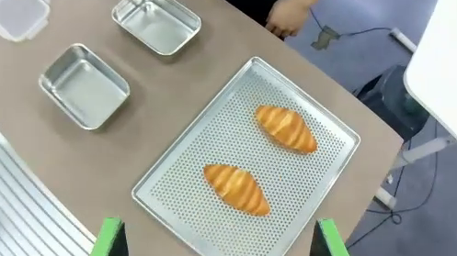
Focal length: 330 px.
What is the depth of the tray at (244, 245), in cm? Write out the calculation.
Real size ≈ 30.9 cm
Edge pixels: (190, 124), (309, 218)
Apparent size = √((309 - 190)² + (218 - 124)²) = 152 px
Distance from the camera = focal length · real size / apparent size = 330 · 30.9 / 152 = 67.1 cm
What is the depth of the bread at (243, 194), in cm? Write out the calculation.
Real size ≈ 13.7 cm
Edge pixels: (214, 164), (264, 215)
Apparent size = √((264 - 214)² + (215 - 164)²) = 71 px
Distance from the camera = focal length · real size / apparent size = 330 · 13.7 / 71 = 63.7 cm
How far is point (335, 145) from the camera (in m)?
0.69
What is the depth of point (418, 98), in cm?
75.9
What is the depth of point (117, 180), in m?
0.64
